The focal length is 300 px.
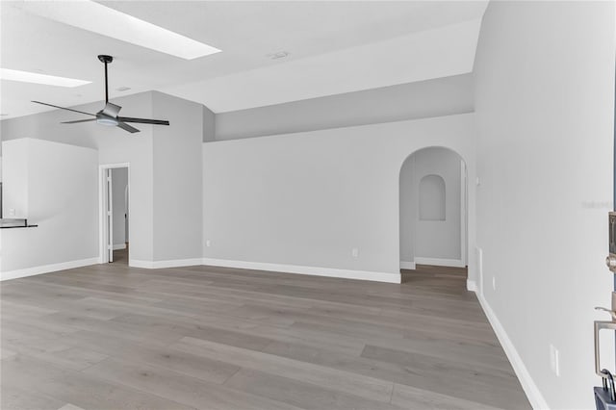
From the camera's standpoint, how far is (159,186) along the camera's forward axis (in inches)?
233

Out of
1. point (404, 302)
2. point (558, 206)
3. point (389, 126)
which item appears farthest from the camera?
point (389, 126)

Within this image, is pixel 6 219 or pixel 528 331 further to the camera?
pixel 6 219

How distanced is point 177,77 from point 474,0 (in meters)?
4.49

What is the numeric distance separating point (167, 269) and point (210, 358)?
387 centimetres

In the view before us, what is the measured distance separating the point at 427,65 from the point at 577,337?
4.30 meters

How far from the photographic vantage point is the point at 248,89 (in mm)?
5672

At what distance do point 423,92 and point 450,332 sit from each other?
3807 millimetres

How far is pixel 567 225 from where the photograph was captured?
1436 mm

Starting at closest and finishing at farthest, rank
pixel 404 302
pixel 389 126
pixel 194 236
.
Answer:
pixel 404 302
pixel 389 126
pixel 194 236

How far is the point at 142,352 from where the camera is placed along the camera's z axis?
251 cm

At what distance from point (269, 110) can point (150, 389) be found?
5180mm

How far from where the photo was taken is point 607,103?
112 cm

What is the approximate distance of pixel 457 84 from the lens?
481 cm

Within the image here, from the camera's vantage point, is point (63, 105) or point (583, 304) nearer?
point (583, 304)

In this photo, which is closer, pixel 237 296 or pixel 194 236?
pixel 237 296

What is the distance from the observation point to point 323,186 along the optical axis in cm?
527

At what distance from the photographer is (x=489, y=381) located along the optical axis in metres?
2.07

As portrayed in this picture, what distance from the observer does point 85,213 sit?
635 centimetres

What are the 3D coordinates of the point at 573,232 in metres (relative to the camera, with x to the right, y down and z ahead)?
(1.22, 0.13, 1.38)

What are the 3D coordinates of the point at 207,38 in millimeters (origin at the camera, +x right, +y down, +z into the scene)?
(-1294, -2135, 3867)

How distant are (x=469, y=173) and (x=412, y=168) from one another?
139cm

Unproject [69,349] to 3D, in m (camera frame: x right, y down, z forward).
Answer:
(-2.04, 1.24, 2.58)
